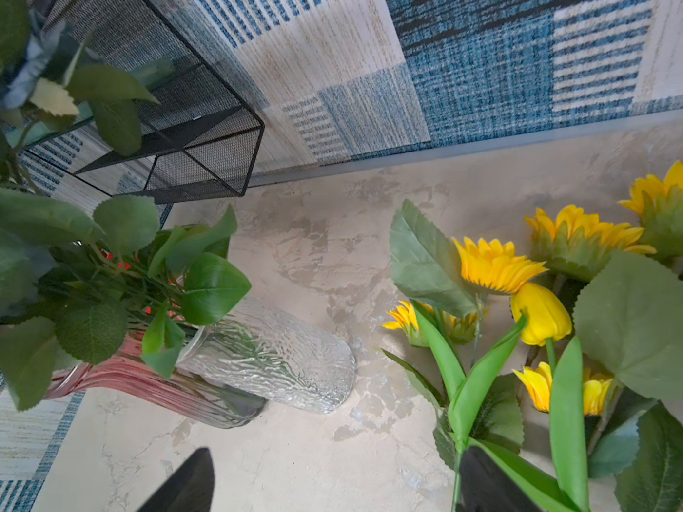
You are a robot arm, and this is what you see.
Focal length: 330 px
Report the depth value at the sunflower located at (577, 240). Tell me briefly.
The distance from the camera to the sunflower located at (577, 240) is 25.5 cm.
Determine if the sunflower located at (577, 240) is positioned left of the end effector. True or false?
False
